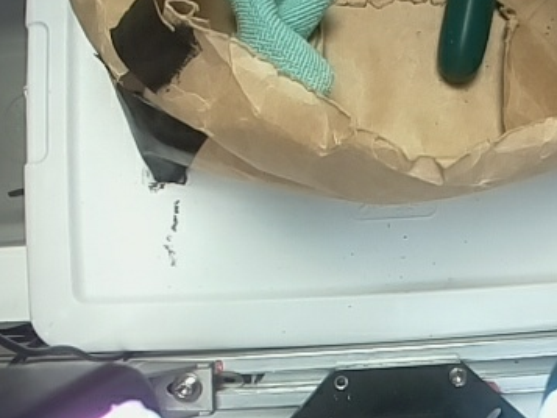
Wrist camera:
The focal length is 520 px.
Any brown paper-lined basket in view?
Yes.
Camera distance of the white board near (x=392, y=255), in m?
Roughly 0.272 m.
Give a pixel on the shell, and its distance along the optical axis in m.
Not visible.
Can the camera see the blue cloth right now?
Yes.
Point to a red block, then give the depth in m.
No red block in view.
